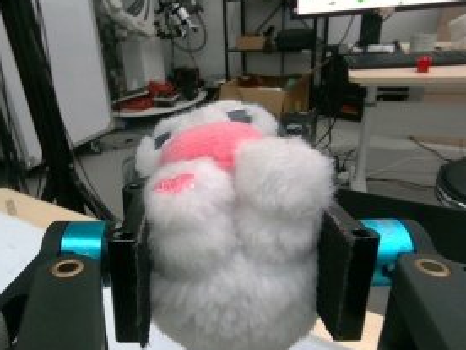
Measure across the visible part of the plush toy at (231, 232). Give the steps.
Physical size ≈ 3.9 cm
Edge pixels: (149, 241), (320, 223)
Size in the image = sqrt((320 - 149)^2 + (241 - 223)^2) = 172 px
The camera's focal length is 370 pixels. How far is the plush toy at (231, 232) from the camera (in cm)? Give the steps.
Distance from the camera = focal length * physical size / size in the image = 370 * 3.9 / 172 = 8.4 cm
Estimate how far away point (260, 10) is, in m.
2.979
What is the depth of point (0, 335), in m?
0.065
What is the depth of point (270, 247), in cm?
8.0
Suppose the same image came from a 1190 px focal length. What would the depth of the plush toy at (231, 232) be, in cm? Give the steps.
Distance from the camera = focal length * physical size / size in the image = 1190 * 3.9 / 172 = 27.0 cm
